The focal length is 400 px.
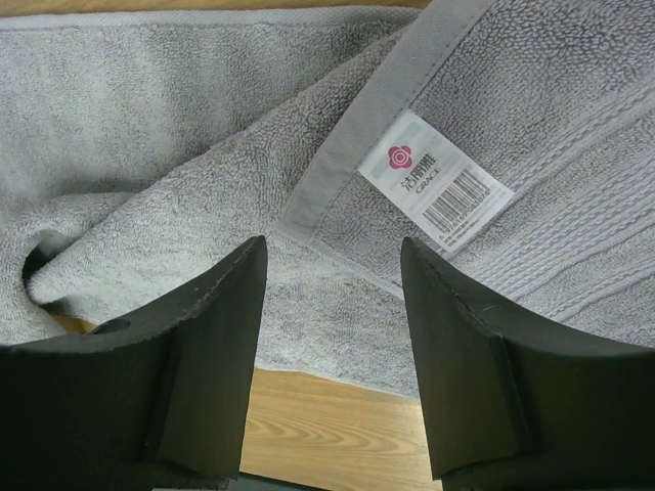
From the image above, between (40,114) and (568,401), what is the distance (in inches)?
11.52

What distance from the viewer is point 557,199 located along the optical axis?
0.148 metres

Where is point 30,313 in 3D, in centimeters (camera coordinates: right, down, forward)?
(-19.8, 4.2, 26.1)

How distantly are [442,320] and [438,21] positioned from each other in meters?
0.096

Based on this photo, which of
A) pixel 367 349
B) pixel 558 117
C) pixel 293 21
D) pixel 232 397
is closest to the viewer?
pixel 232 397

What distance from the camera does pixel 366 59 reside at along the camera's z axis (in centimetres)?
14.8

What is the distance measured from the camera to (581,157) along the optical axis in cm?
13.9

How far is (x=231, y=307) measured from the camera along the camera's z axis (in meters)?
0.106

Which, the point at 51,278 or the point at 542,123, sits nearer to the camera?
the point at 542,123

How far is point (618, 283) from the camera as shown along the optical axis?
0.162m

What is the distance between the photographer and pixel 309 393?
0.838 feet

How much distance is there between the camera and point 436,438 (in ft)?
0.347

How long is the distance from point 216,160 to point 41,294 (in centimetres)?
16.2

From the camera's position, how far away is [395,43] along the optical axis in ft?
0.461

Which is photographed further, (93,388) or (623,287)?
(623,287)

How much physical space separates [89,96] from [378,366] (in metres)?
0.222

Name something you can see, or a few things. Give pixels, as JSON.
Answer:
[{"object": "label", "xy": [435, 183]}]

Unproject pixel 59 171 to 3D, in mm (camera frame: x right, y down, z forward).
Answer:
(-167, -47, 245)
